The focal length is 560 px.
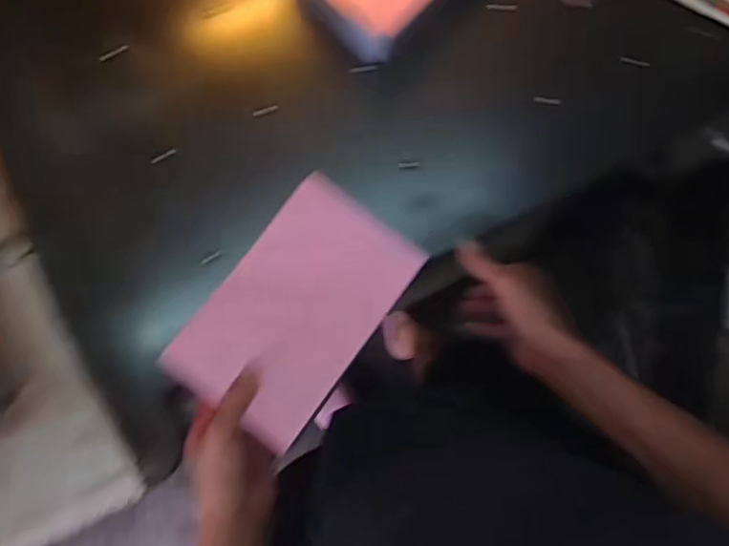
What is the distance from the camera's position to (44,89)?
54.2 cm

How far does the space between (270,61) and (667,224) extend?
4.355 feet

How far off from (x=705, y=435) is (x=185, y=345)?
16.61 inches

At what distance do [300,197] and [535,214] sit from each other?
0.262 m

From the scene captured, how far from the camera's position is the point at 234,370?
484 millimetres

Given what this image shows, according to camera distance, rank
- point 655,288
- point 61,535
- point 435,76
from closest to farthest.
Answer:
point 61,535 < point 435,76 < point 655,288

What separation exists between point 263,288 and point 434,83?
0.313m

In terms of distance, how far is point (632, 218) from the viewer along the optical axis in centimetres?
160.0

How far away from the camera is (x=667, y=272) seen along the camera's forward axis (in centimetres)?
159.2

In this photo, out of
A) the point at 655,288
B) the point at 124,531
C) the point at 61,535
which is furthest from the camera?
the point at 655,288

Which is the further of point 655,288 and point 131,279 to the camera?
point 655,288

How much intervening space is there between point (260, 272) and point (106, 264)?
0.189m

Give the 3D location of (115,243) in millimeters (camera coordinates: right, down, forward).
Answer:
(-263, -31, 592)

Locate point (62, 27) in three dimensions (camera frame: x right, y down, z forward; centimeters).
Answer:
(-29.5, -24.0, 54.9)

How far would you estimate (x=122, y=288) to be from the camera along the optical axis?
1.959 feet

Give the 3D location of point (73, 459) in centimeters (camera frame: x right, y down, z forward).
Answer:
(-28.5, 18.3, 55.0)

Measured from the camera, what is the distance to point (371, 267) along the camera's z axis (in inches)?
20.60

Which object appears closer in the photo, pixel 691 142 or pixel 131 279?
pixel 131 279

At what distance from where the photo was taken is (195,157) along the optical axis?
0.632m

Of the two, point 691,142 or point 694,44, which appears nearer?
point 694,44

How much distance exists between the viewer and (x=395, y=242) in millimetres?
530

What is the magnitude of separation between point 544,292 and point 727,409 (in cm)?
130.7

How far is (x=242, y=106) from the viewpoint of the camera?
2.117 ft
